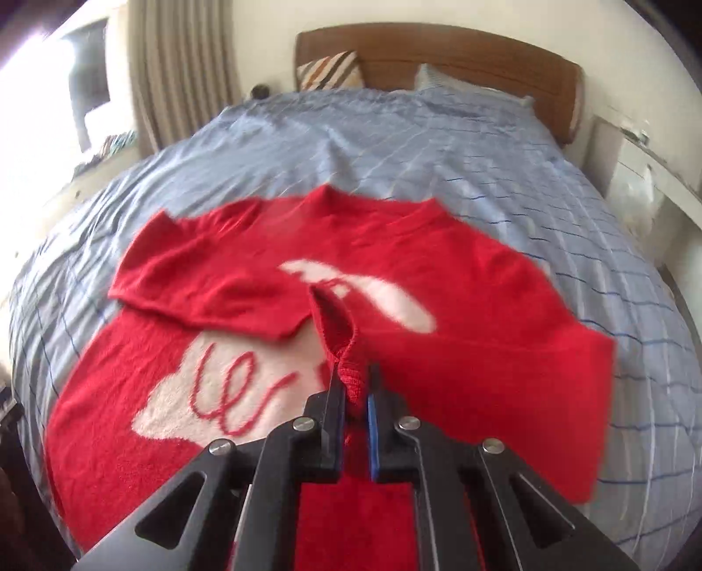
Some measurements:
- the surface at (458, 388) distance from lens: 141 millimeters
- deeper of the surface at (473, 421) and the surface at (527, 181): The surface at (527, 181)
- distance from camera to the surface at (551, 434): 115 millimeters
